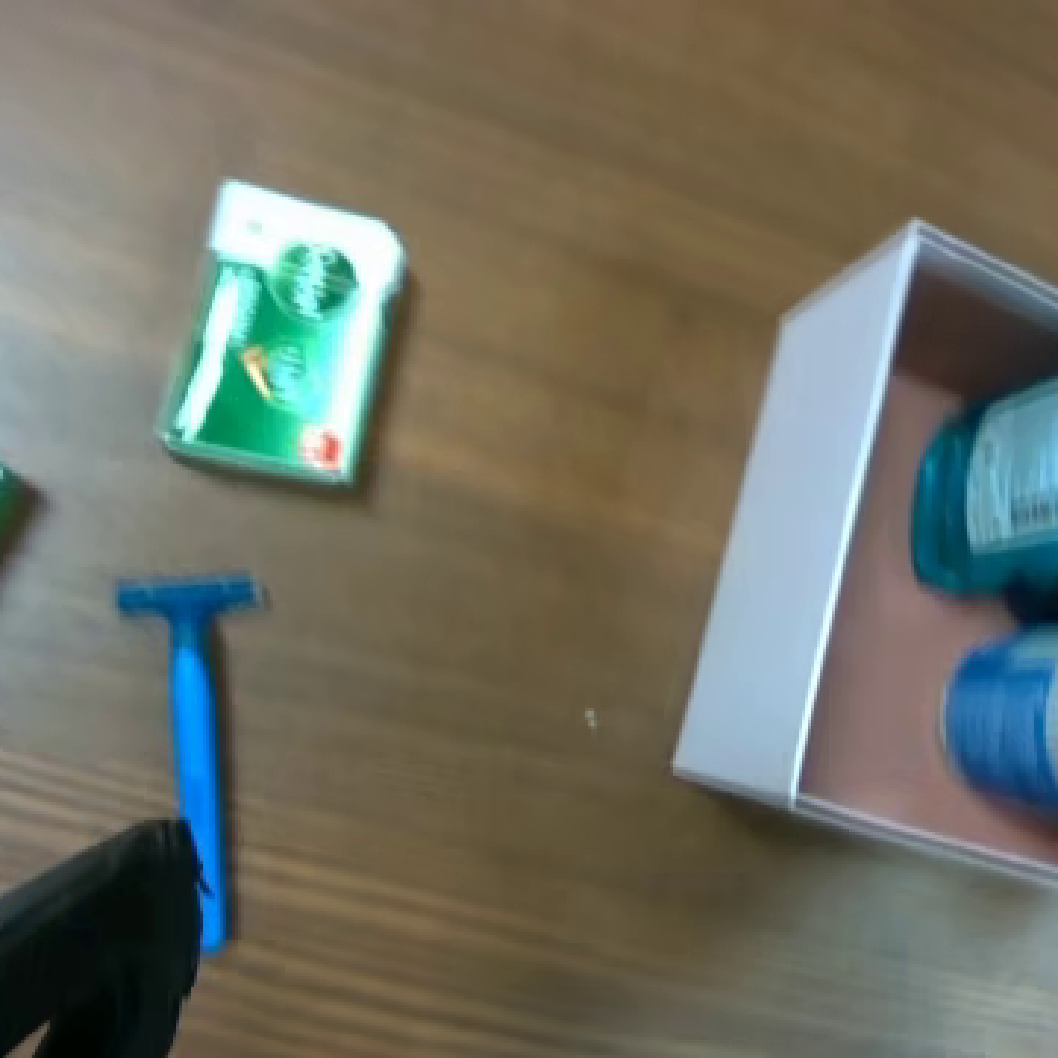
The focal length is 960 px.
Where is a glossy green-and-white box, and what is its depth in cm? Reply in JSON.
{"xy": [280, 330], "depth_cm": 30.0}
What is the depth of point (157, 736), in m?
0.296
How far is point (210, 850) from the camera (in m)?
0.287
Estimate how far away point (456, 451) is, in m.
0.342
